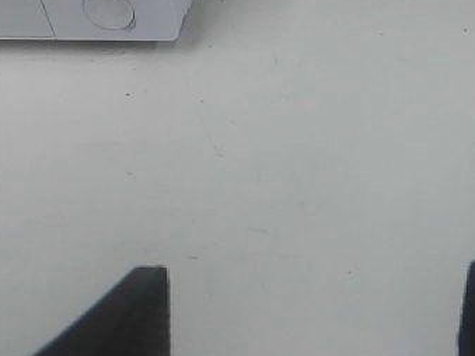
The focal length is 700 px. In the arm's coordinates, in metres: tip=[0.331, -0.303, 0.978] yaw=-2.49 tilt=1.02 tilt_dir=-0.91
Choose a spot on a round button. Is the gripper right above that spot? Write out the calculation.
Round button: at (108, 9)
Spot straight below the gripper: below the picture
Error right in the picture: about -0.146 m
Error up in the picture: about 0.334 m
Picture right, in the arm's axes = (cos(yaw), sin(yaw)) = (cos(-2.49), sin(-2.49)) = (-0.795, -0.606)
Picture up, in the arm's axes = (-sin(yaw), cos(yaw)) = (0.606, -0.795)
Move = error right * picture right + error up * picture up = -0.146 * (-0.795, -0.606) + 0.334 * (0.606, -0.795) = (0.318, -0.177) m
Target = tip + move = (0.331, -0.303) + (0.318, -0.177) = (0.649, -0.480) m
Length of the move = sqrt(0.318^2 + (-0.177)^2) = 0.364 m
Lined up (within 0.02 m)? 0.364 >= 0.02, so no
